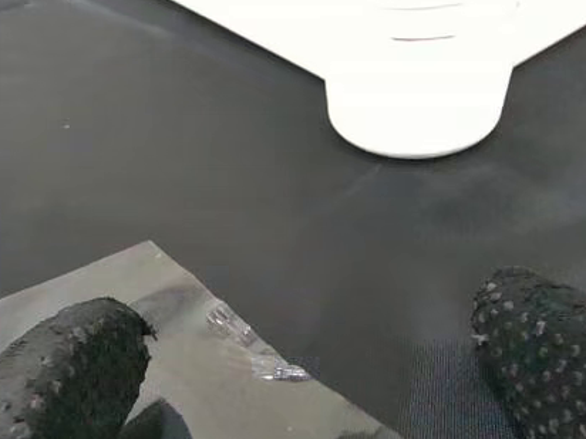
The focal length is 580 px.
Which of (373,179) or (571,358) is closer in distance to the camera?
(571,358)

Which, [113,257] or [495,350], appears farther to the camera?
[113,257]

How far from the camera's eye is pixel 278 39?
0.22m

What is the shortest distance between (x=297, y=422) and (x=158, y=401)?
0.090 feet

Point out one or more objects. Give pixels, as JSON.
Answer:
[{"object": "small clear plastic bag", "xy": [246, 421]}]

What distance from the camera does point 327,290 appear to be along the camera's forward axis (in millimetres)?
143

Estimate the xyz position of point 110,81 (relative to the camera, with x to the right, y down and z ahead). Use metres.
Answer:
(-0.076, -0.057, 0.242)

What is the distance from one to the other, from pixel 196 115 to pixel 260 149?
0.04 m

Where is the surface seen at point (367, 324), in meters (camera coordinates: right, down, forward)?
(0.017, 0.024, 0.132)

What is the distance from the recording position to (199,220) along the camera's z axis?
0.559 ft

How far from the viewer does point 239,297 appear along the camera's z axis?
0.14 metres

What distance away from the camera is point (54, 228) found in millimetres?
175

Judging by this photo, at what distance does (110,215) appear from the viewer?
0.18 meters

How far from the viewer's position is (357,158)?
185 millimetres

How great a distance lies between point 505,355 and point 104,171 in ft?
0.49

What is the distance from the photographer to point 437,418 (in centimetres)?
10.7

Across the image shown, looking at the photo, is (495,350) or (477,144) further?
(477,144)

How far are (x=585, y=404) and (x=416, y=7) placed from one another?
0.10 meters
